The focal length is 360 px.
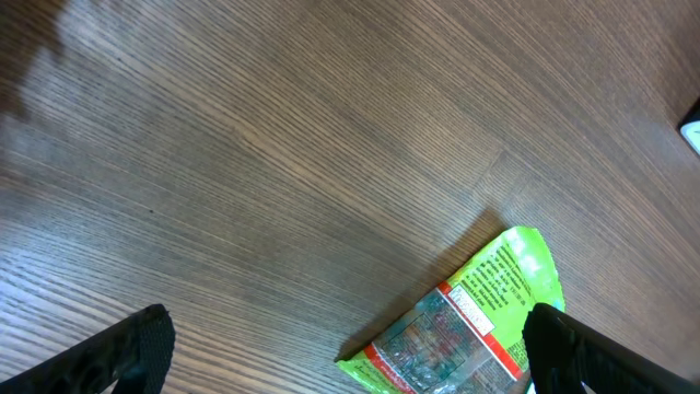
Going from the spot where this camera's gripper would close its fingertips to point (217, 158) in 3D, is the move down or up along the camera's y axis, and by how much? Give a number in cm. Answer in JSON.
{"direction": "up", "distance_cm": 5.7}

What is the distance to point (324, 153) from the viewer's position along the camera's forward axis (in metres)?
0.226

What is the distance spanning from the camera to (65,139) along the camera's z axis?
18.5 cm

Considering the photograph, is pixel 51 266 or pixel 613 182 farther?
pixel 613 182

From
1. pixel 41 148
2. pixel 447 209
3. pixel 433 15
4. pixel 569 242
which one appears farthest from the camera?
pixel 569 242

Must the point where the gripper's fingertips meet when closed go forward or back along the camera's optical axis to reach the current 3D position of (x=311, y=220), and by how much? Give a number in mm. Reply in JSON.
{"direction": "forward", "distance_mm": 140}

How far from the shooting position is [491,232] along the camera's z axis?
0.280m

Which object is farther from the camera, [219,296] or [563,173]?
[563,173]

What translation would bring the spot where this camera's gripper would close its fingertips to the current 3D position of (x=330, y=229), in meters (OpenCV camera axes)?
(-0.013, -0.013, 0.146)

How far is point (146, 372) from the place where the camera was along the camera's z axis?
83 millimetres

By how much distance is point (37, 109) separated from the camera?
179 mm

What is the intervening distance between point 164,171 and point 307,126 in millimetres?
87

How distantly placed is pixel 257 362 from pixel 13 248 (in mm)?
161

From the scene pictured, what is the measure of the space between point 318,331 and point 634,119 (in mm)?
306

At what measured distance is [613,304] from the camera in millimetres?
347

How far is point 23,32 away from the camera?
169mm

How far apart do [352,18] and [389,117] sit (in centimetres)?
6.3

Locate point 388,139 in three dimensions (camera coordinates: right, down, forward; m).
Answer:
(0.024, -0.039, 0.235)

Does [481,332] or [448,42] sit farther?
[481,332]

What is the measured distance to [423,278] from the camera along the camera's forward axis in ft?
0.898

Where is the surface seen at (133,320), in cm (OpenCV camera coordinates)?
(-5.0, 2.8, 8.1)

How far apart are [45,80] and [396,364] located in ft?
0.923

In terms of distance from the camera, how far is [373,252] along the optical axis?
0.255m

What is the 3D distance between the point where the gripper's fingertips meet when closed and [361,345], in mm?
199

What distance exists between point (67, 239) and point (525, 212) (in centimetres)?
31.2

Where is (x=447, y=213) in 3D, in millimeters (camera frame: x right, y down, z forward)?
(71, 12, 264)

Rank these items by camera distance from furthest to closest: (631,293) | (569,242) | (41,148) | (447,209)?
(631,293) → (569,242) → (447,209) → (41,148)
